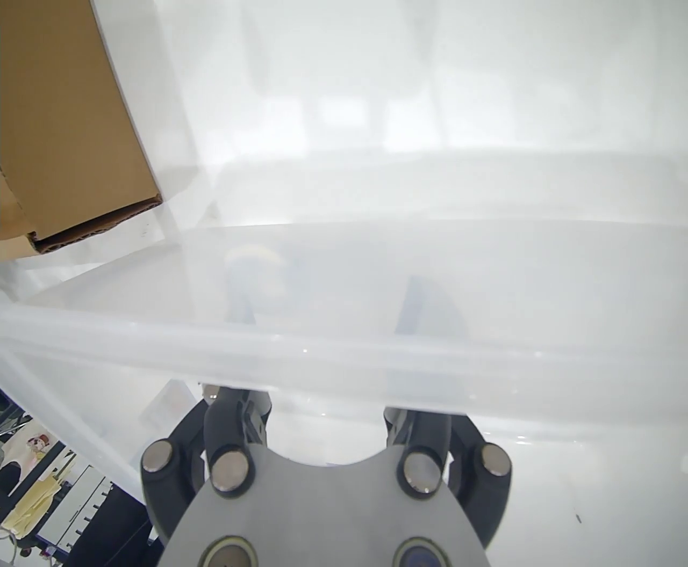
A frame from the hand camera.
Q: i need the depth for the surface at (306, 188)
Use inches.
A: It's about 5.0 inches away.
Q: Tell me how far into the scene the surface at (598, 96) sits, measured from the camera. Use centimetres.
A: Maybe 8.5 centimetres.
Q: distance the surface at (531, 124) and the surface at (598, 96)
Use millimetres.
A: Just about 24 millimetres.
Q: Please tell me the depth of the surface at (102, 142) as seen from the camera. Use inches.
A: Approximately 4.1 inches.
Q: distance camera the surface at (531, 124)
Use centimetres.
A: About 9.5 centimetres from the camera.
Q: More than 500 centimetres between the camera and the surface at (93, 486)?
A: No.
